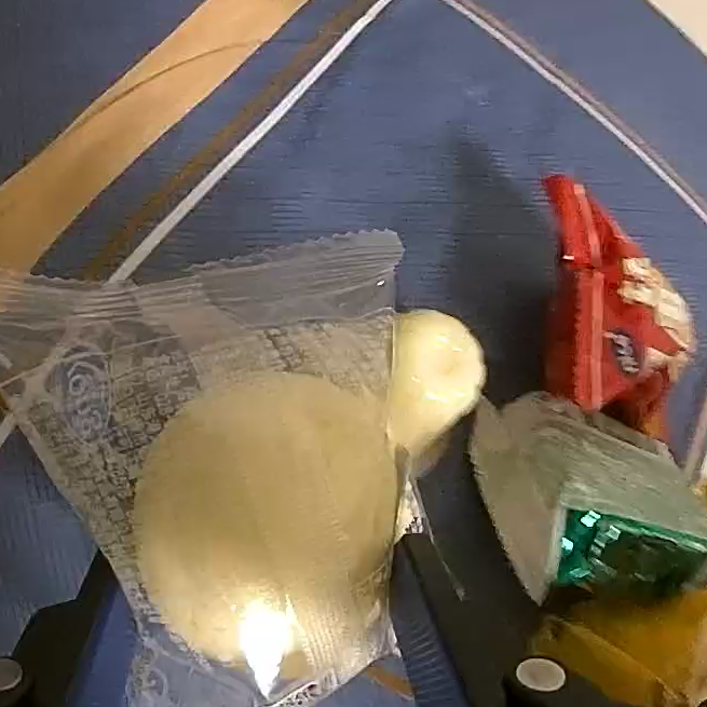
The breadth of the pale round pastry @ [266, 489] is about 0.043 m.
